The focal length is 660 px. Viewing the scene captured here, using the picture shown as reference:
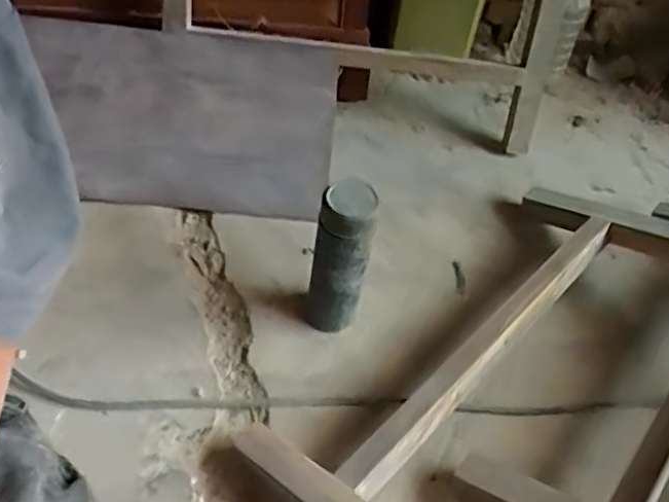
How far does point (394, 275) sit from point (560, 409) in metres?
0.287

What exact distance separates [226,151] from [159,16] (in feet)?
0.803

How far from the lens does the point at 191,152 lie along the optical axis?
3.392 feet

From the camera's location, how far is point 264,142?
102.6 centimetres

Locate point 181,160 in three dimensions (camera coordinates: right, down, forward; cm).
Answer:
(-23.9, -14.0, 102.9)

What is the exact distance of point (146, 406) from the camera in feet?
2.536

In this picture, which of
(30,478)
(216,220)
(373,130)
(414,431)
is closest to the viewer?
(30,478)

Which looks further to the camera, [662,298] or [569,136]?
[569,136]

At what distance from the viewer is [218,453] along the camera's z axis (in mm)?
756

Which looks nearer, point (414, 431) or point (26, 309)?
point (26, 309)

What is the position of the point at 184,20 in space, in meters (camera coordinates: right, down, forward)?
(-0.241, -0.370, 1.058)

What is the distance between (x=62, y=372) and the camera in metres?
0.788

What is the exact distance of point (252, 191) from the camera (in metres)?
1.014

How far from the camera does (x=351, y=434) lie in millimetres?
772

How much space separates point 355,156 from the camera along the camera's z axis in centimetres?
111.3

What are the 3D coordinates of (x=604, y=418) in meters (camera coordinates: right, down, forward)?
(0.347, 0.215, 0.844)

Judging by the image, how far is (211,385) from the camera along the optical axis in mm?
813

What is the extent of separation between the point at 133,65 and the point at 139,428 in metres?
0.589

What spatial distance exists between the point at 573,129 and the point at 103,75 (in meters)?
0.904

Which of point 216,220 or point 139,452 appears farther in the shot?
point 216,220

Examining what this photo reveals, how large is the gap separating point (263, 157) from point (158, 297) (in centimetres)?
27.6

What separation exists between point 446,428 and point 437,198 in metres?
0.363

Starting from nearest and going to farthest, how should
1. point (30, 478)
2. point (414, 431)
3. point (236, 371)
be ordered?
point (30, 478) → point (414, 431) → point (236, 371)
